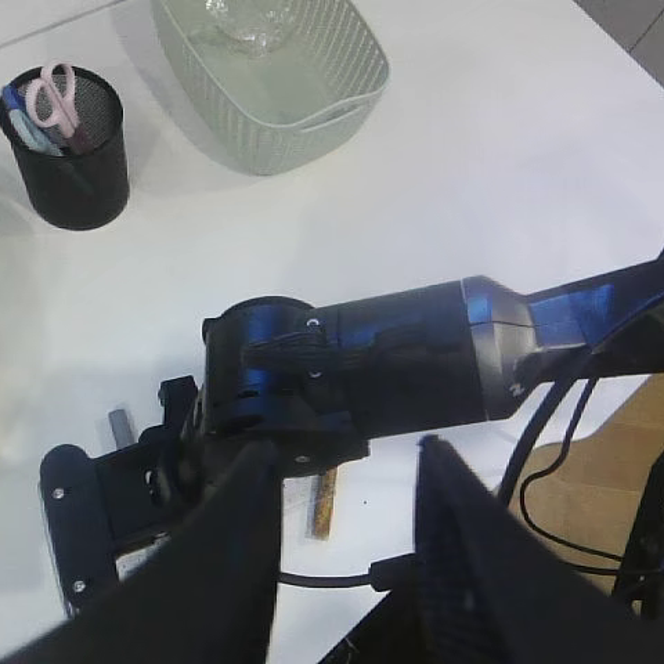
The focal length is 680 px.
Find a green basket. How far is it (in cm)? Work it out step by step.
Pixel: (270, 71)
Endpoints: (181, 87), (383, 87)
Size in the image = 383 - 181 = 202 px
Physical size ≈ 18.6 cm
Distance from the camera = focal length * physical size / size in the image = 680 * 18.6 / 202 = 62.6 cm
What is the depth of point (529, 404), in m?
0.594
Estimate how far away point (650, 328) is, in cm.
27.1
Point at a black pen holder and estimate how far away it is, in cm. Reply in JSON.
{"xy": [65, 158], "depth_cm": 47.7}
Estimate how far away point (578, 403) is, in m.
0.588
